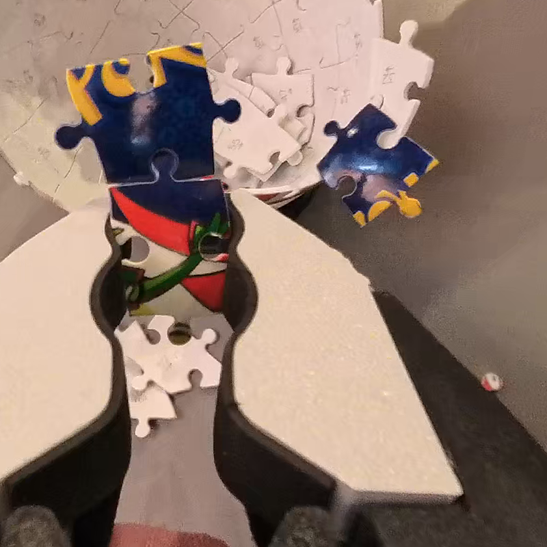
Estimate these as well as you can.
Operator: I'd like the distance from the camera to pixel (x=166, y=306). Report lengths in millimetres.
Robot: Roughly 117 millimetres
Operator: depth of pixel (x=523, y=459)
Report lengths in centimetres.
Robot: Roughly 7.5 centimetres
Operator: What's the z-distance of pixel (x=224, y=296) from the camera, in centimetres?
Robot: Roughly 11.0 centimetres
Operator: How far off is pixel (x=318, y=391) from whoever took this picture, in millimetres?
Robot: Roughly 78 millimetres
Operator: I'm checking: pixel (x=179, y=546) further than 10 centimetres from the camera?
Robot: Yes
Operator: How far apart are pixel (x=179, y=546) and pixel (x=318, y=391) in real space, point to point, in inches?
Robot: Roughly 5.3 inches
